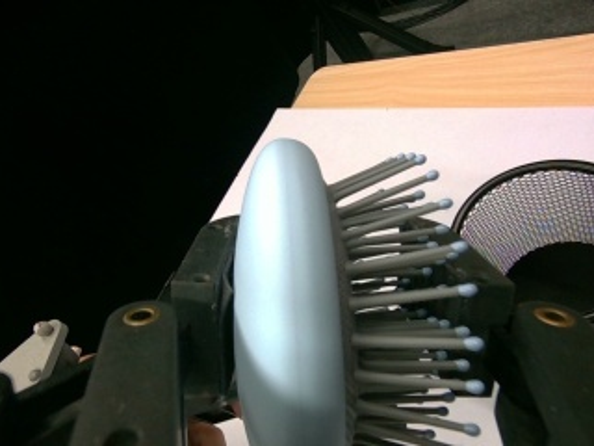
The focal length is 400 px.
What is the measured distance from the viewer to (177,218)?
123.6 cm

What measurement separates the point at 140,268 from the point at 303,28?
43.55 inches

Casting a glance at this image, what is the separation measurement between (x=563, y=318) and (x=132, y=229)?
1.164m

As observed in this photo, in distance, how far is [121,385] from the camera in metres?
0.054

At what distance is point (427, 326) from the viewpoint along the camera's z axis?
0.081 metres

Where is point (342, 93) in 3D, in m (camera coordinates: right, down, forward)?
(0.062, -0.179, 0.560)

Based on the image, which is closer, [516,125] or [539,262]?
[539,262]

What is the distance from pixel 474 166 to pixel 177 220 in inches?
40.44

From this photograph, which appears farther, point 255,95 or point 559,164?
point 255,95

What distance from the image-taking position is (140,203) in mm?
1127

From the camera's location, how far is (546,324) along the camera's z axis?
0.070m

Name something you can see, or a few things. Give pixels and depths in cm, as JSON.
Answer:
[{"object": "cup", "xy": [576, 238], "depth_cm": 26.4}, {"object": "wood strip", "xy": [489, 78], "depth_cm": 41.7}]

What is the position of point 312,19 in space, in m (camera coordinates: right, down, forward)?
(0.056, -0.733, 1.450)

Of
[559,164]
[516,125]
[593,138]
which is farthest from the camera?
[516,125]

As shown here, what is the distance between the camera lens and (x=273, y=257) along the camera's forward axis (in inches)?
2.76

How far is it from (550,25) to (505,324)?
4.779ft

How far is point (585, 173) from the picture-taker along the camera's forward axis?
7.95 inches

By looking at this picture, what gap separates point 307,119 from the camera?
543mm
